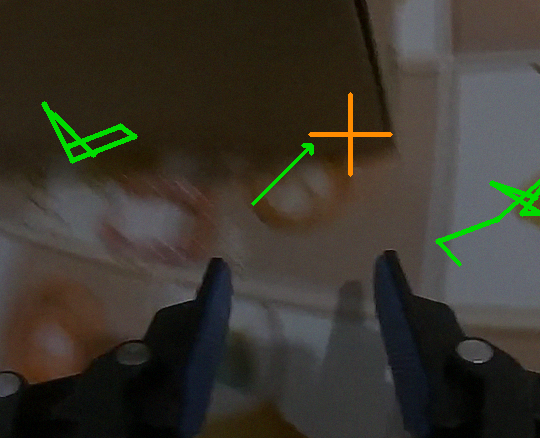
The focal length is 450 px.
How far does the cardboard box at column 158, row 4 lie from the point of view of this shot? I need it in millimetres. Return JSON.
{"result_mm": 100}
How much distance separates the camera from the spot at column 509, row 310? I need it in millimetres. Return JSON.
{"result_mm": 127}
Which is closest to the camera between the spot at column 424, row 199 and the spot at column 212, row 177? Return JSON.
{"result": "spot at column 424, row 199"}
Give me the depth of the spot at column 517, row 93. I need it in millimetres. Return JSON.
{"result_mm": 145}
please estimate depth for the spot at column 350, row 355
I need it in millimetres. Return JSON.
{"result_mm": 143}
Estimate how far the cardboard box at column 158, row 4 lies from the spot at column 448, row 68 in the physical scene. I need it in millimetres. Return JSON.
{"result_mm": 117}
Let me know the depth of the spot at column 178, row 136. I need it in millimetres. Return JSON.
{"result_mm": 176}
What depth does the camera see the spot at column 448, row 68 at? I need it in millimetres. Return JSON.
{"result_mm": 161}
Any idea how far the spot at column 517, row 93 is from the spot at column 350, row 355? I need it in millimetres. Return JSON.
{"result_mm": 113}
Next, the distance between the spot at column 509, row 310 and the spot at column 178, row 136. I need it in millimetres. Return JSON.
{"result_mm": 138}
